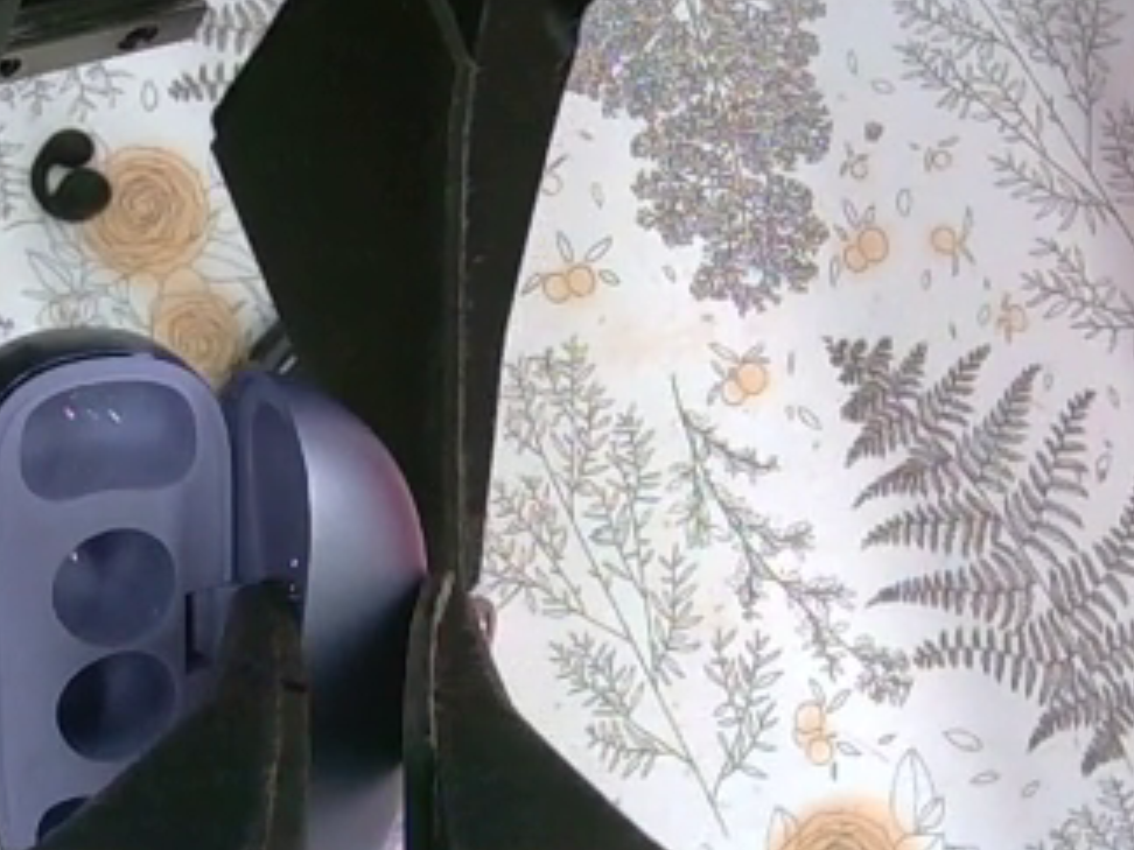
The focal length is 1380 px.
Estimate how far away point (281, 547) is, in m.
0.138
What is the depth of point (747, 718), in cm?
41.5
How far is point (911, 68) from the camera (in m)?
0.444
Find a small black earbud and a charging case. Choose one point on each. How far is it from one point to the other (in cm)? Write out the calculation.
Small black earbud: pixel (71, 190), depth ≈ 40.2 cm
Charging case: pixel (124, 498), depth ≈ 14.3 cm
Gap across the image ≈ 10.2 cm
Depth gap = 40.2 - 14.3 = 25.9 cm
Straight-line distance = √(gap across the image² + depth gap²) = √(10.2² + 25.9²) = 27.8 cm
